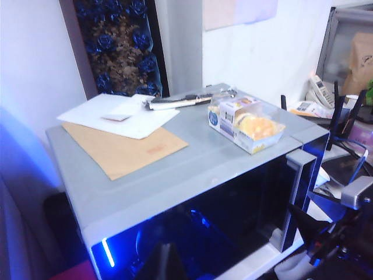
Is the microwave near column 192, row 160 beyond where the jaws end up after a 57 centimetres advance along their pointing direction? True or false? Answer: false
